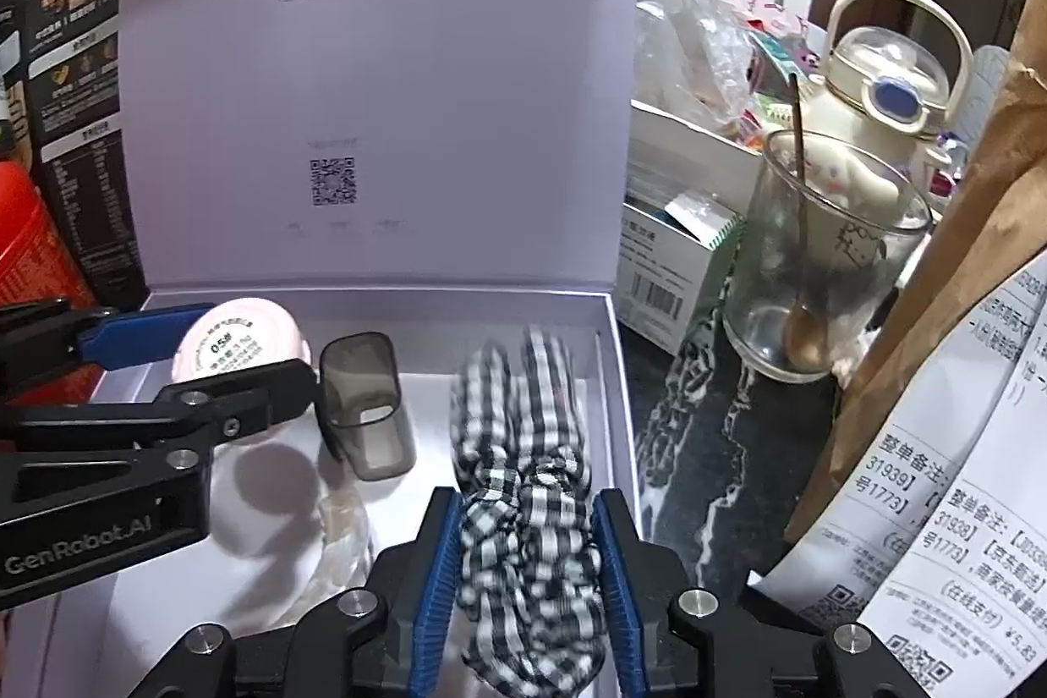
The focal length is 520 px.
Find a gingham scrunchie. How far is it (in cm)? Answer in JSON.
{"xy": [530, 602], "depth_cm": 9.6}
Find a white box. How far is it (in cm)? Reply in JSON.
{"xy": [479, 228], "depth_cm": 19.2}
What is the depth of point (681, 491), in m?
0.21
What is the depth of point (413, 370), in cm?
24.0
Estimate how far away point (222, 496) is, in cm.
20.0
